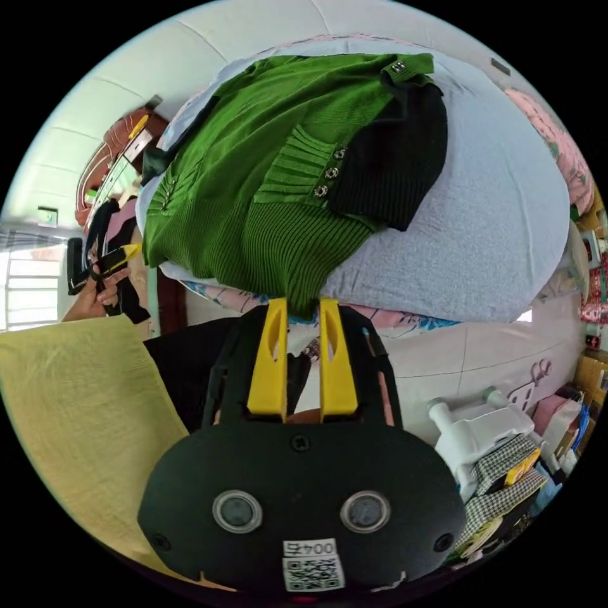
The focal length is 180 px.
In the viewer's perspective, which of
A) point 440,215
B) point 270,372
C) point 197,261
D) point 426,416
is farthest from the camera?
point 426,416

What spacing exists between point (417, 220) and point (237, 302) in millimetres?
224

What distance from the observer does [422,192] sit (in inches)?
5.09

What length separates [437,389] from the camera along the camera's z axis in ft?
2.644

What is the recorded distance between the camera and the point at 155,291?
3.344ft

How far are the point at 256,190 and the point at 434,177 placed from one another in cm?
21.2

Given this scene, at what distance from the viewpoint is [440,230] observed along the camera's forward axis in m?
0.138

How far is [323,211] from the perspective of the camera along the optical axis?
16.2 cm

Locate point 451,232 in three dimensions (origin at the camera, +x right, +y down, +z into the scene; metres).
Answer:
(0.154, -0.076, 0.134)

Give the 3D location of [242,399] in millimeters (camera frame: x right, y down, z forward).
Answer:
(-24, 37, 61)

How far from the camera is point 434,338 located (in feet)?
2.639

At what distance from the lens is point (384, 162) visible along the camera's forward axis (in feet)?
0.439

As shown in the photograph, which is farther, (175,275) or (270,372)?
(175,275)

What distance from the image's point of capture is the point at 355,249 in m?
0.160

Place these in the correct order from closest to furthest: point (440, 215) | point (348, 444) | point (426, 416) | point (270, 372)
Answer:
point (348, 444), point (270, 372), point (440, 215), point (426, 416)

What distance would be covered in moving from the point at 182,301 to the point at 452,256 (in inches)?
62.09

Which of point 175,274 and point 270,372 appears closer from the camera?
point 270,372

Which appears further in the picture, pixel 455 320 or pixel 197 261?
pixel 197 261

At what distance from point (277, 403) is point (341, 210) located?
0.529 feet

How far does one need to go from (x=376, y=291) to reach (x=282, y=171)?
180 mm

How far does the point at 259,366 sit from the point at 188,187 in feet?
1.123

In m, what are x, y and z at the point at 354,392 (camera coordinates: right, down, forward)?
(0.021, 0.034, 0.064)

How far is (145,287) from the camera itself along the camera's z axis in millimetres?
937
